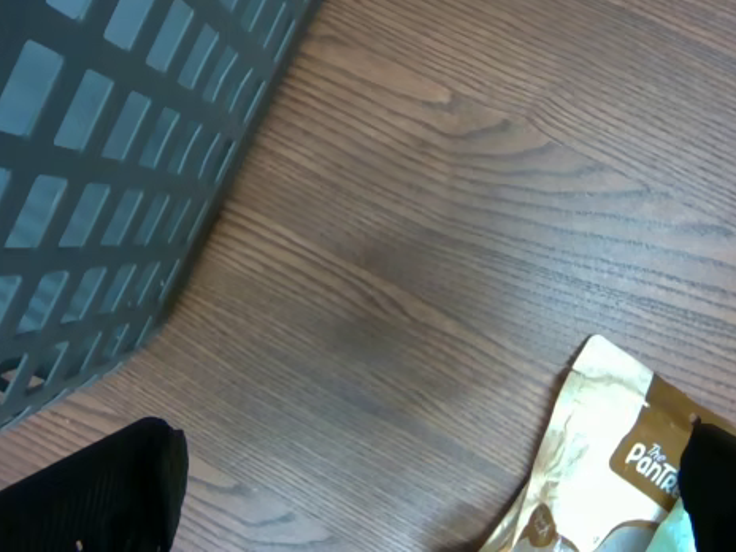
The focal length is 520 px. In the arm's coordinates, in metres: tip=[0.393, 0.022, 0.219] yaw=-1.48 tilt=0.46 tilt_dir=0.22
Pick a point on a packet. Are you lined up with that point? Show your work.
Packet: pixel (600, 495)
Going straight down, the gripper lands at: (447, 323)
Offset right in the image ≈ 0.090 m
Offset up in the image ≈ -0.097 m
Image right, in the arm's axes = (cos(yaw), sin(yaw)) = (cos(-1.48), sin(-1.48)) = (0.091, -0.996)
Image up, in the arm's axes = (-sin(yaw), cos(yaw)) = (0.996, 0.091)
Move = offset right × image right + offset up × image up = 0.090 × (0.091, -0.996) + (-0.097) × (0.996, 0.091) = (-0.088, -0.098) m
New position = tip + move = (0.393, 0.022) + (-0.088, -0.098) = (0.305, -0.076) m
Length of the move = √((-0.088)² + (-0.098)²) = 0.132 m
Lined up (within 0.02 m)? 0.132 ≥ 0.02, so no
